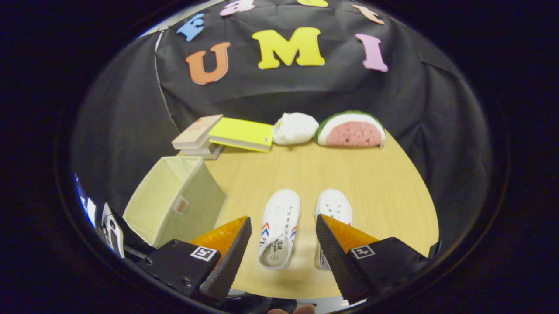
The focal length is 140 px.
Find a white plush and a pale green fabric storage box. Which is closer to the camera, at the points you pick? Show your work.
White plush: at (295, 127), depth ≈ 51.8 cm
Pale green fabric storage box: at (174, 200), depth ≈ 20.2 cm
Compare the depths: 20.2 < 51.8
Closer: pale green fabric storage box
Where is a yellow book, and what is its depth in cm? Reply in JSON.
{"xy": [242, 134], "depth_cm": 53.9}
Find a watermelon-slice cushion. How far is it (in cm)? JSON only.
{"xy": [351, 129], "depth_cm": 46.0}
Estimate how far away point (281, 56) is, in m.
0.522
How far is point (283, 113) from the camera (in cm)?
74.4
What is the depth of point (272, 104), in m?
0.716
